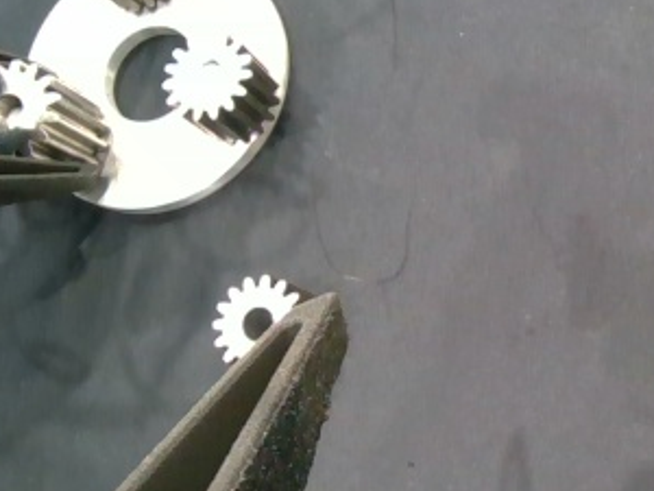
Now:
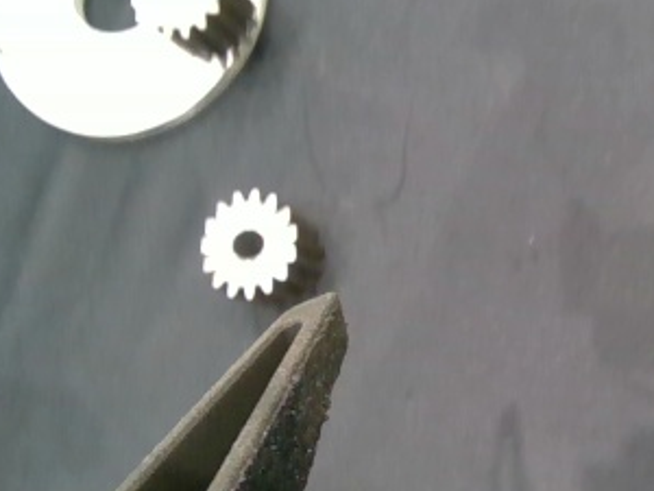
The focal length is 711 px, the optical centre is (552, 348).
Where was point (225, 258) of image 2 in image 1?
[236, 334]
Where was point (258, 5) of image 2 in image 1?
[280, 88]
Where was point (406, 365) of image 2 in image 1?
[408, 436]
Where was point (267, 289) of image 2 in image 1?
hidden
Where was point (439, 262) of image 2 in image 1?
[440, 337]
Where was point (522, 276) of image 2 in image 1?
[519, 350]
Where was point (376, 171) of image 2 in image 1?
[381, 249]
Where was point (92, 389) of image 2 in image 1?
[106, 457]
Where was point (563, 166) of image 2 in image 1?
[559, 246]
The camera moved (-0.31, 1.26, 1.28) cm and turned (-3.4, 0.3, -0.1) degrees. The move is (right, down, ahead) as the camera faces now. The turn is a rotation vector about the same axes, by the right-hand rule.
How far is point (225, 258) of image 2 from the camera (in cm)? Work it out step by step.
Same point in image 1: (236, 334)
Lens distortion: small
Without the rotation = (236, 334) rotated by (3.4, -0.3, 0.1) degrees = (231, 291)
Shift in y = 291 - 258 = 33 px
Pixels from centre = 291 - 348 = -57 px
Depth = (focal length * move down - pixels from centre * move ahead) / shift = (711 * 1.26 - (-57) * 1.28) / 33 = (895.86 - (-72.96)) / 33 = 968.82 / 33 = 29.4 cm
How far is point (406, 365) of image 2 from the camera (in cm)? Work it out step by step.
Same point in image 1: (408, 436)
Lens distortion: small
Without the rotation = (408, 436) rotated by (3.4, -0.3, 0.1) degrees = (405, 393)
Shift in y = 393 - 365 = 28 px
Pixels from centre = 393 - 348 = 45 px
Depth = (focal length * move down - pixels from centre * move ahead) / shift = (711 * 1.26 - 45 * 1.28) / 28 = (895.86 - 57.6) / 28 = 838.26 / 28 = 29.9 cm
